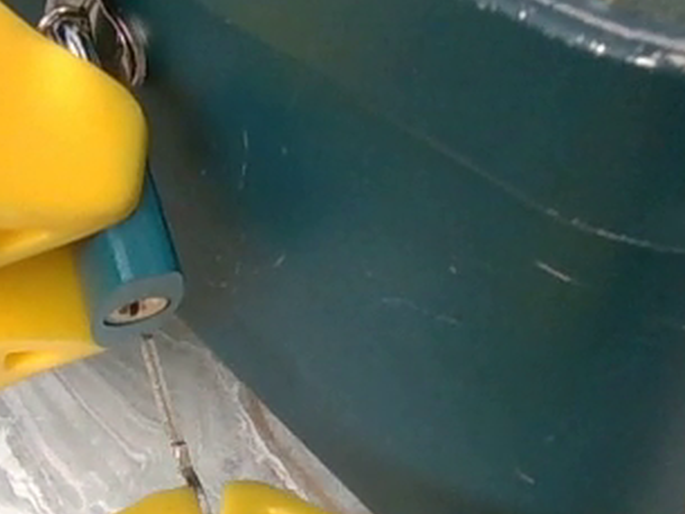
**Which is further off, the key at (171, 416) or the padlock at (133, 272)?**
The key, it's more distant.

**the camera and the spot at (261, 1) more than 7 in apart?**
No.

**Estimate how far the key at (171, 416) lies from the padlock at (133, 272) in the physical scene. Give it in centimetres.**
About 9.5 cm.

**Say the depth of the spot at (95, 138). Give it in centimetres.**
About 9.5 cm.

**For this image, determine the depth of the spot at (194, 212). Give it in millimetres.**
The camera is 127 mm from the spot at (194, 212).

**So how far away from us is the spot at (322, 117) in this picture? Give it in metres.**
I'd say 0.093 m.

